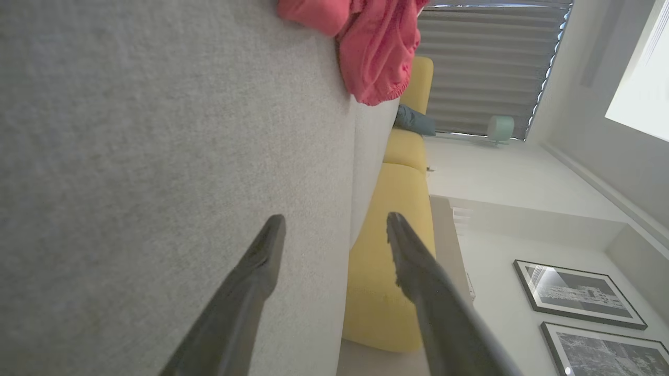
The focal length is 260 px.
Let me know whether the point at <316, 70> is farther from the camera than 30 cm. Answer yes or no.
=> No.
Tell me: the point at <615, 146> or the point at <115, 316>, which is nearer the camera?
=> The point at <115, 316>.
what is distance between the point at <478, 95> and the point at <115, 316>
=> 399.3 cm.
